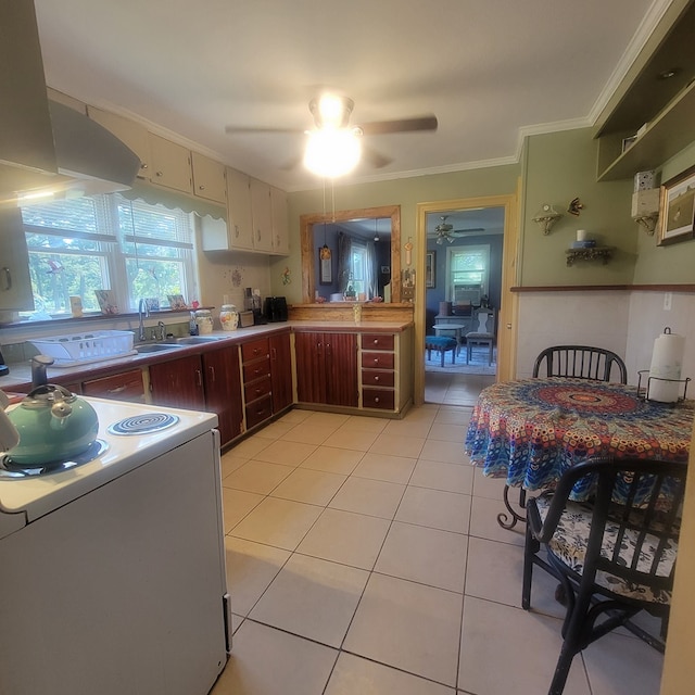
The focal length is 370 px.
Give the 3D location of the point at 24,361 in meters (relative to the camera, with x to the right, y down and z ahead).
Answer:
(-1.86, 0.08, 2.15)

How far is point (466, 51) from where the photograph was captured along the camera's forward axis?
1.91 metres

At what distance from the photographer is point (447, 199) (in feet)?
12.3

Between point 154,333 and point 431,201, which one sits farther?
point 431,201

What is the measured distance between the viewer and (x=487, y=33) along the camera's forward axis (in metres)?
1.77

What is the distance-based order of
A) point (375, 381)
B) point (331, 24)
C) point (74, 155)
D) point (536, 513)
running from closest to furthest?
point (74, 155) → point (536, 513) → point (331, 24) → point (375, 381)

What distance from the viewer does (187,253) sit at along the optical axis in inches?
134

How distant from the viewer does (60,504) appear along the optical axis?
0.77 metres

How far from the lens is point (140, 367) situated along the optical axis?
2221mm

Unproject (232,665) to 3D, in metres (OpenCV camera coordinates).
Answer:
(-0.40, 1.12, 1.31)

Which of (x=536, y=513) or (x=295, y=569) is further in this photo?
(x=295, y=569)

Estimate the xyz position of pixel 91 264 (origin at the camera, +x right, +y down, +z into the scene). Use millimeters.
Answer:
(-1791, -582, 2617)

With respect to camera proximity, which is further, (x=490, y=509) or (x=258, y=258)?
(x=258, y=258)

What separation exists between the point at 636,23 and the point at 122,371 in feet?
10.1

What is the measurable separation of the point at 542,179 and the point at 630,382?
1.64m

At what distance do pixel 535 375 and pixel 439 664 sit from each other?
1.65 metres

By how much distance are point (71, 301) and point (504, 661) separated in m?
2.96

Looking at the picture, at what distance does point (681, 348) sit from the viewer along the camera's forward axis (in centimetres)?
152

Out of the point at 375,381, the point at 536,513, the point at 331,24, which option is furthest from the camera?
the point at 375,381

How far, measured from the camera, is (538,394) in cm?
175

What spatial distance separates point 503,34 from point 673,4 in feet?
2.15

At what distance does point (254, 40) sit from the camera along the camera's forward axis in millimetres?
1790

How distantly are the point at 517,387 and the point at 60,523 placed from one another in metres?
1.84
